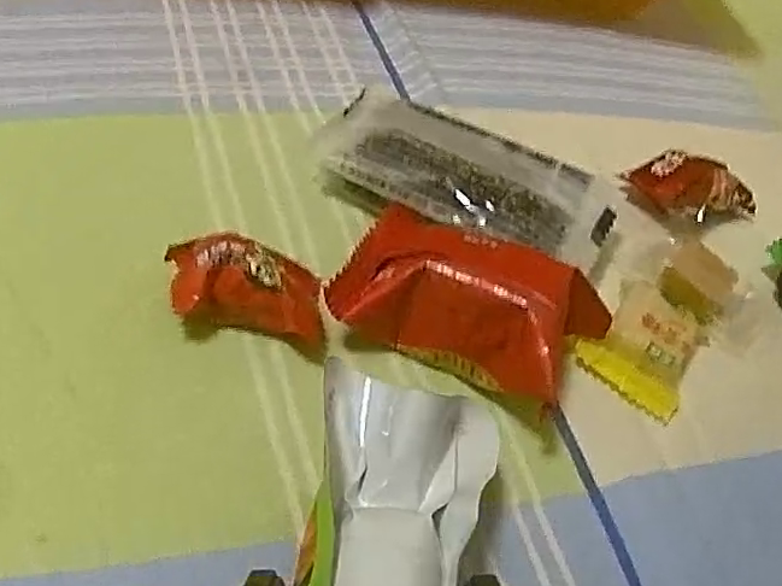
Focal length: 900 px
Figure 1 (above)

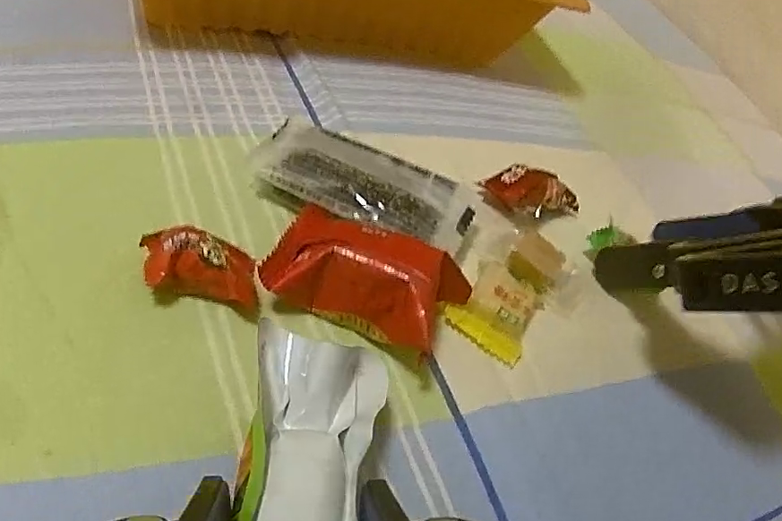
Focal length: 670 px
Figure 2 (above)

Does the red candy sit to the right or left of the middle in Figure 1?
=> Left.
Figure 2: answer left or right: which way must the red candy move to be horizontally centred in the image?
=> Right.
